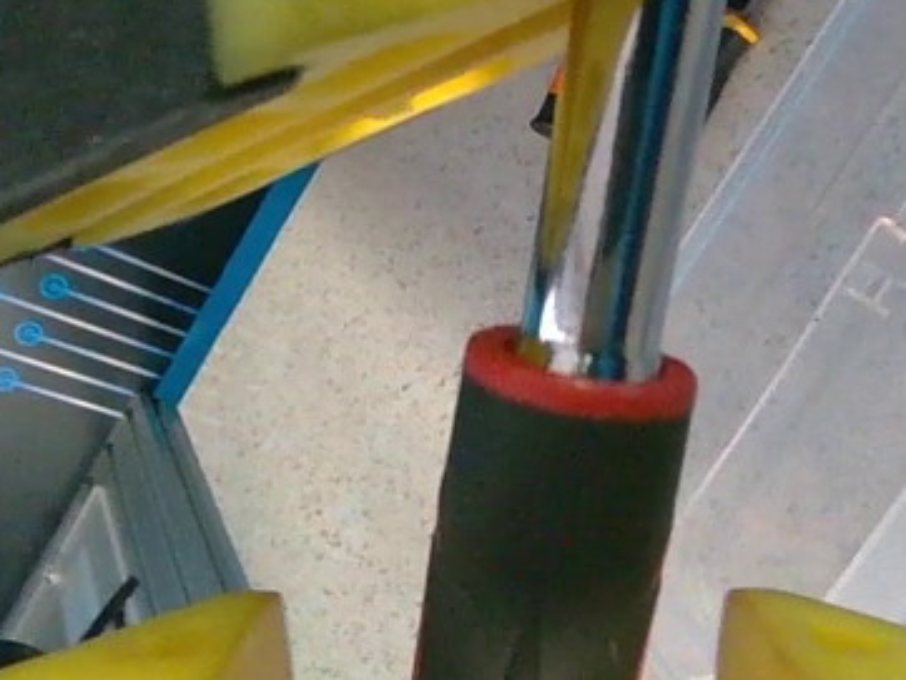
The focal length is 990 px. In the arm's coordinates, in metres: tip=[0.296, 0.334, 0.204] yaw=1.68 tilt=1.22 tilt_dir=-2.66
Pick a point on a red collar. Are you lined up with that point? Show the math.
Red collar: at (578, 375)
Spot straight below the gripper: (503, 640)
Error right in the image ≈ 0.028 m
Error up in the image ≈ 0.009 m
Image right, in the arm's axes = (cos(yaw), sin(yaw)) = (cos(1.68), sin(1.68)) = (-0.109, 0.994)
Image up, in the arm's axes = (-sin(yaw), cos(yaw)) = (-0.994, -0.109)
Move = error right × image right + error up × image up = 0.028 × (-0.109, 0.994) + 0.009 × (-0.994, -0.109) = (-0.012, 0.027) m
Goal = tip + move = (0.296, 0.334) + (-0.012, 0.027) = (0.284, 0.361) m
Distance to move = √((-0.012)² + 0.027²) = 0.030 m
Lined up (within 0.02 m)? 0.030 ≥ 0.02, so no
